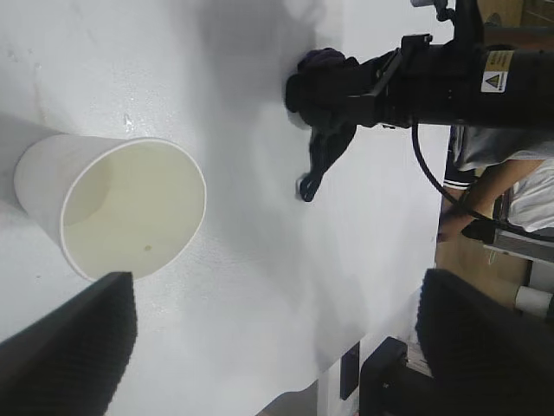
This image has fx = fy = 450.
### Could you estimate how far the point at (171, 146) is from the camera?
19.5 cm

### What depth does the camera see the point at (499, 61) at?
26.2 cm

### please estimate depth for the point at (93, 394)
9.9 cm

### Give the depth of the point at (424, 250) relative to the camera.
71.2 cm

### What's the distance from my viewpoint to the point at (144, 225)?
23.4 cm

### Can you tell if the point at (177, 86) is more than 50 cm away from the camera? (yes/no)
no

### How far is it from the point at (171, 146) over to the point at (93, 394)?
11.6 cm

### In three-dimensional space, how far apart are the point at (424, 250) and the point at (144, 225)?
56.8 cm

